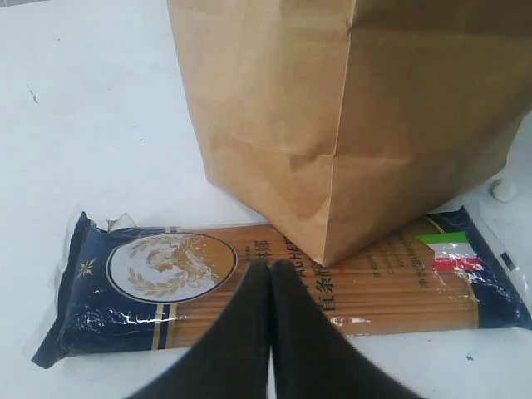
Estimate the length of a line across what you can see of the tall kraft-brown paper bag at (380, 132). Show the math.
Physical size ≈ 22.2 cm
Opposite edges: (196, 132), (514, 132)
Size in pixels = 514 - 196 = 318 px
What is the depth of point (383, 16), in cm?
19.6
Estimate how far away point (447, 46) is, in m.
0.217
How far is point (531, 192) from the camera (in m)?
0.354
